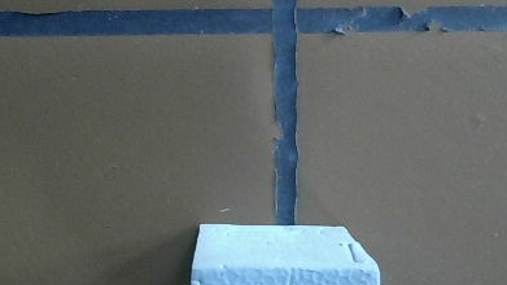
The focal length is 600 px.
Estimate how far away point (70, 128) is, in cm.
23.9
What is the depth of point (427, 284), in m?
0.253
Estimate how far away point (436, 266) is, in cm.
25.3
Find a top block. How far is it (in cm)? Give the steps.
Pixel: (236, 257)
Edges: (195, 256), (370, 256)
Size in pixels = 370 - 195 = 175 px
Real size ≈ 5.9 cm
Depth = focal length · real size / size in pixels = 600 · 5.9 / 175 = 20.2 cm
